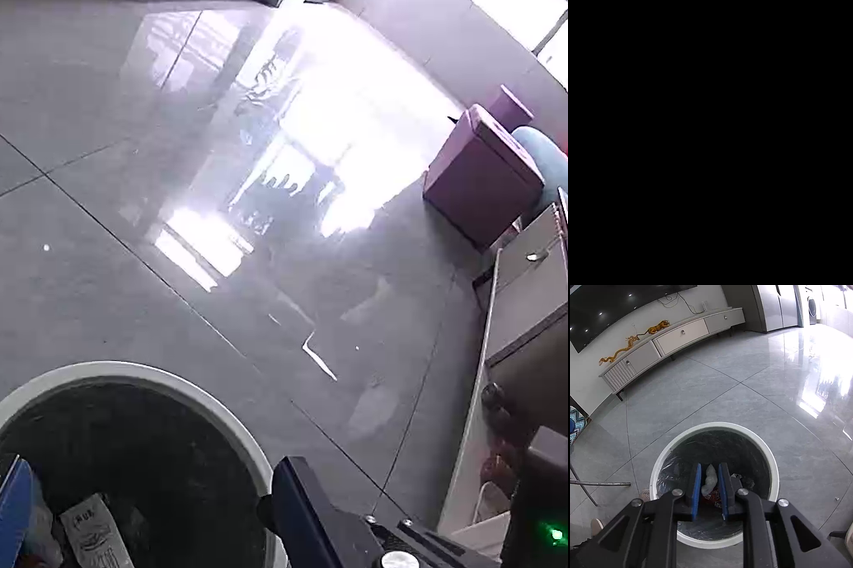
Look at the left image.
What distance separates the purple ottoman at column 481, row 174 from the camera?
154.8 cm
Estimate how far from the lens pixel column 488, row 444 is.
79.5 cm
the depth at pixel column 301, row 25?
233.0 cm
please estimate depth for pixel column 504, row 258
130.4 cm
depth from camera for pixel column 49, row 197
76.2 cm
checking depth order, pixel column 518, row 459 or pixel column 179, row 512 nearer the camera?
Pixel column 179, row 512
camera to pixel column 402, row 133 distance pls
201.0 cm
